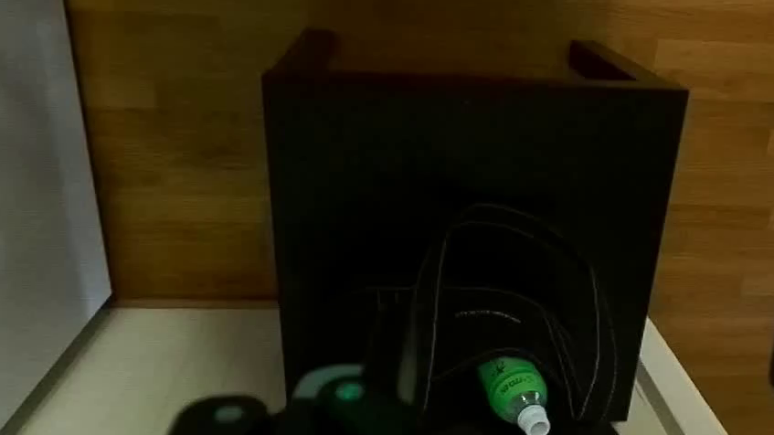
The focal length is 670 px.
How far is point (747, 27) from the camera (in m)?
1.28
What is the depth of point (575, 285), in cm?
97.3
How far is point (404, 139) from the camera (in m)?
0.87
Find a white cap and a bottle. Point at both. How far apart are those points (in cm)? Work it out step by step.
White cap: at (531, 418), depth ≈ 69.6 cm
Bottle: at (511, 378), depth ≈ 72.8 cm
Offset across the image ≈ 3.9 cm
Depth offset = 72.8 − 69.6 = 3.2 cm
Distance = √(offset across the image² + depth offset²) = √(3.9² + 3.2²) = 5.0 cm
